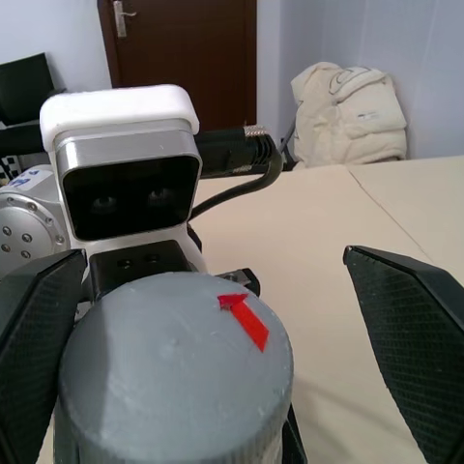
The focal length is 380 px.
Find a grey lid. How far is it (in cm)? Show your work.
Location: (165, 381)
Edges: (61, 367), (292, 367)
Span in pixels = 292 − 61 = 231 px
Actual span ≈ 4.7 cm
Depth = focal length × actual span / span in pixels = 380 × 4.7 / 231 = 7.7 cm
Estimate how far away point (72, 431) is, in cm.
7.0
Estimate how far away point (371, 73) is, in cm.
107.7
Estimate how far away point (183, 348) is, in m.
0.076
